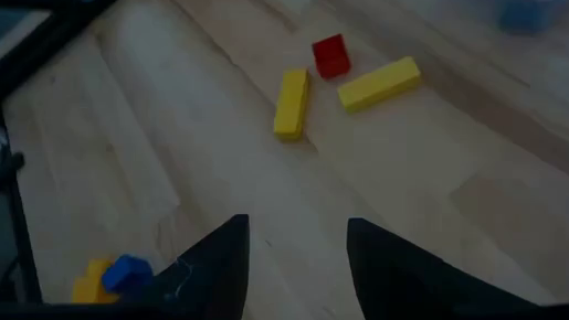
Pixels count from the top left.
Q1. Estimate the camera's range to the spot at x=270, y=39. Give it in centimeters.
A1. 42.3 centimeters

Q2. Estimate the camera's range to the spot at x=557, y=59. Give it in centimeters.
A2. 29.9 centimeters

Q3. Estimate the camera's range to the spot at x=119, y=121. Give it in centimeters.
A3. 45.6 centimeters

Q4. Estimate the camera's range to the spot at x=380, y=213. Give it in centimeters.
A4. 29.5 centimeters

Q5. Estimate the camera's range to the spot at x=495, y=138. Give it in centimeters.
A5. 29.0 centimeters

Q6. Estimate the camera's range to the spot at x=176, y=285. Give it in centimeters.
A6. 6.2 centimeters

